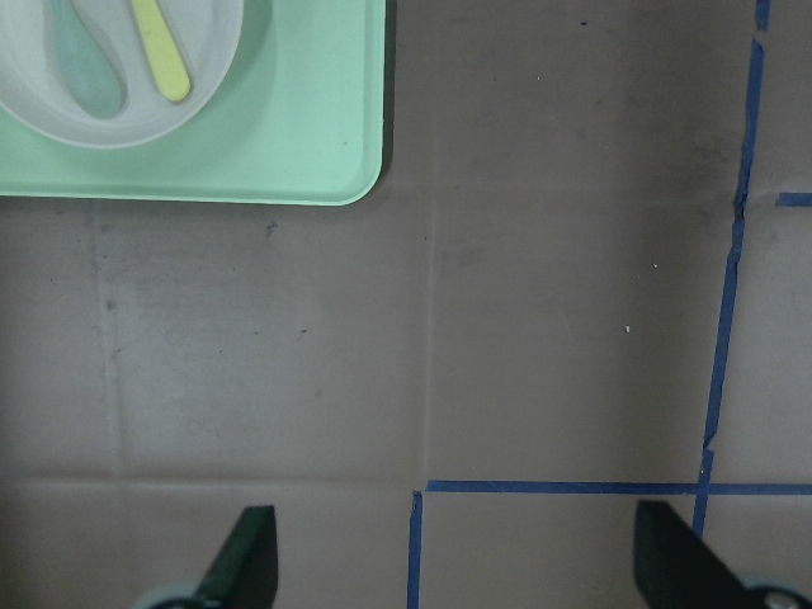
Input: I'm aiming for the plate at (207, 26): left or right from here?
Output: left
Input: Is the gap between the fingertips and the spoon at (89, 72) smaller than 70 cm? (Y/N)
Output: Y
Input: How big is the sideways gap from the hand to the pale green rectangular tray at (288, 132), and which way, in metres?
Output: left 0.101 m
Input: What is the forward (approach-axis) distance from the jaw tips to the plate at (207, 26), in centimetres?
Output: ~27.3 cm
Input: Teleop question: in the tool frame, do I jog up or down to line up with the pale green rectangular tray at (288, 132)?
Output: up
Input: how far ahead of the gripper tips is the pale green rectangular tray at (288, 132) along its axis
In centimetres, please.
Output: ~28.1 cm
